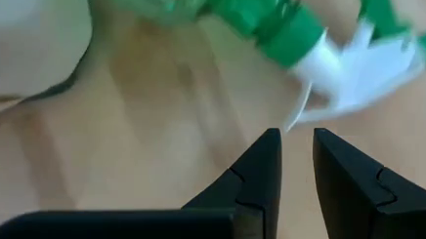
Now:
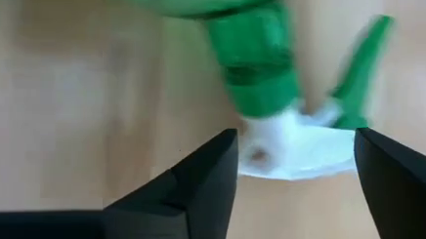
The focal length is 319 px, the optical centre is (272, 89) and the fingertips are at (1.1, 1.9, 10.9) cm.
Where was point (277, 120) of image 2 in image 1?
[314, 58]
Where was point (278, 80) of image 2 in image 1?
[293, 21]
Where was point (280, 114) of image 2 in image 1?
[314, 52]
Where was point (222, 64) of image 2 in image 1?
[249, 37]
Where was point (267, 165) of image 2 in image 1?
[331, 105]
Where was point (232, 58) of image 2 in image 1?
[249, 26]
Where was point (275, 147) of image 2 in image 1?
[326, 84]
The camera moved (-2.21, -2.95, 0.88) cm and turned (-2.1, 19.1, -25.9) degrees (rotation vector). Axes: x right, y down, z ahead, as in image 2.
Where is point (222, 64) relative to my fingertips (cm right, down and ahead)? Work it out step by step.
In image 1: (249, 37)
Lens distortion: small
Corrected for the turn = (249, 37) rotated by (2.1, -19.1, 25.9) degrees = (170, -9)
Shift in y = -9 - 64 = -73 px
Pixels from centre = -9 - 89 = -98 px
Depth = (focal length * move down - pixels from centre * move ahead) / shift = (319 * (-2.95) - (-98) * 0.88) / (-73) = (-941.05 - (-86.24)) / (-73) = -854.81 / (-73) = 11.7 cm
Right of the camera = (x - centre x) * depth / focal length = (222 - 272) * 11.7 / 319 = -1.8 cm
Down from the camera = (y - centre y) * depth / focal length = (64 - 89) * 11.7 / 319 = -0.9 cm
From the fingertips = (right, down, depth) - fingertips = (-1.8, -0.9, 11.7) - (1.1, 1.9, 10.9) = (-2.9, -2.8, 0.8) cm
Between the fingers? no
